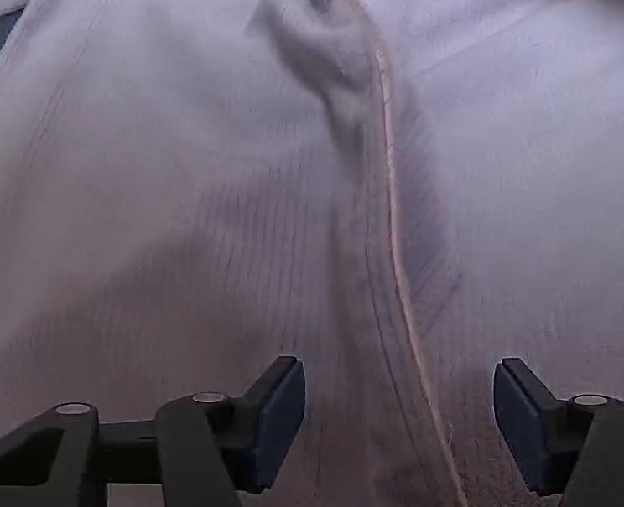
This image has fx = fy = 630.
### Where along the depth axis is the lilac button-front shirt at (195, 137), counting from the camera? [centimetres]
25.7

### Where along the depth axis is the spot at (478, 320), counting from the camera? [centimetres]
18.8

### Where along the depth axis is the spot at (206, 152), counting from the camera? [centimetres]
25.0

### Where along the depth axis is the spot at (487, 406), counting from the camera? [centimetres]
17.2

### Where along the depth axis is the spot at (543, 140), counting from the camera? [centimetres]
22.9

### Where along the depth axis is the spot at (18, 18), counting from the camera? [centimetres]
37.3

